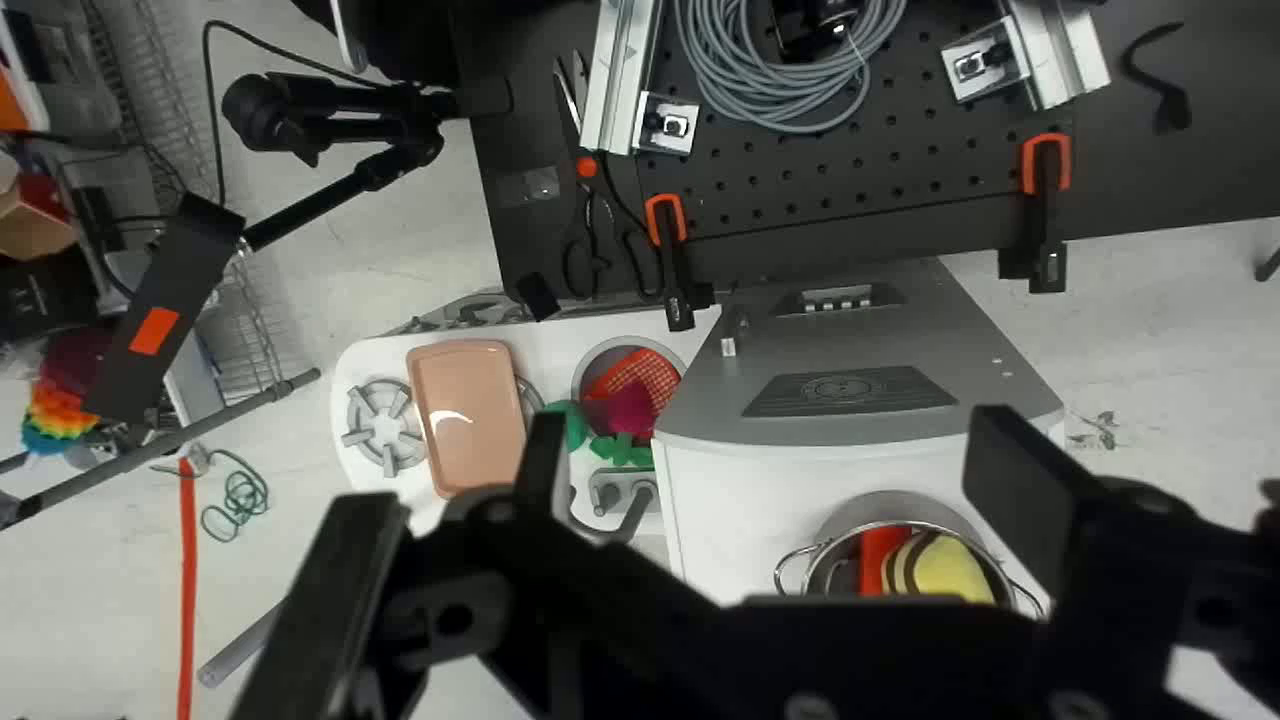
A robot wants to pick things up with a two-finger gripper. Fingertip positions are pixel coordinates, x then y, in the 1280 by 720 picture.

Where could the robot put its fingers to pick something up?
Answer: [[643, 282], [711, 269]]

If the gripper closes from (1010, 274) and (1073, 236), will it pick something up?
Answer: Yes

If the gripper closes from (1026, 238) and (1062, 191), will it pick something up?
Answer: No

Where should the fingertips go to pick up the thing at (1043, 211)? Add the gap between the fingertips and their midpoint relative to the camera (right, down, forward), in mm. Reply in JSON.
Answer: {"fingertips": [[1014, 216], [1074, 214]], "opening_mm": 37, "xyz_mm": [284, -101, 515]}

